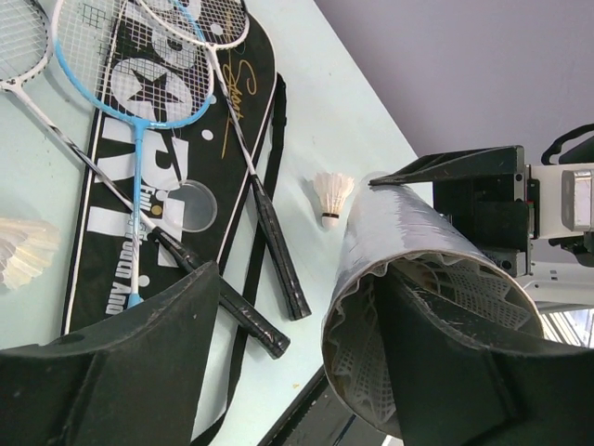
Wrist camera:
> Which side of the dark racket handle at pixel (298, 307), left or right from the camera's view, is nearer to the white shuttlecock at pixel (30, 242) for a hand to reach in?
left
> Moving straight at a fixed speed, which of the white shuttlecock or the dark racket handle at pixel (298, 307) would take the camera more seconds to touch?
the dark racket handle
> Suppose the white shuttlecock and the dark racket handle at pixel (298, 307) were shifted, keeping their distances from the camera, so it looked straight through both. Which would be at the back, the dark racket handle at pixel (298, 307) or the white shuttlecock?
the dark racket handle
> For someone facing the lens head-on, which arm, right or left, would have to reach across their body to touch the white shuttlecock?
left
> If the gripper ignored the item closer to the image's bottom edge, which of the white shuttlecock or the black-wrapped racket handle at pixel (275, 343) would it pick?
the white shuttlecock
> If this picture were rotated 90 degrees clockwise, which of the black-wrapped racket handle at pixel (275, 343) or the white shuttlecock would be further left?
the black-wrapped racket handle
